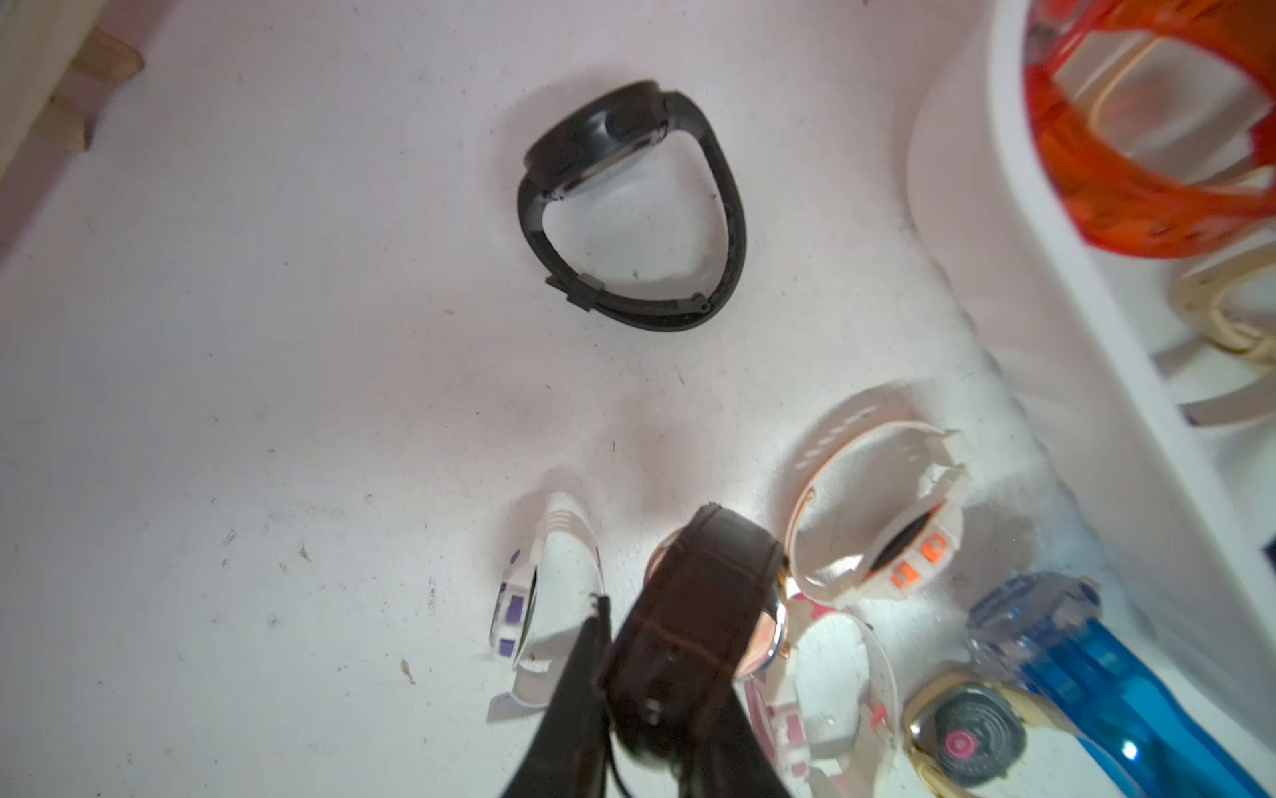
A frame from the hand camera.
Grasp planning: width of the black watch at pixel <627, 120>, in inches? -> Something like 2.5 inches.
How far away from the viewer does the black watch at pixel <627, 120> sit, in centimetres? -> It's 11.5 centimetres away.
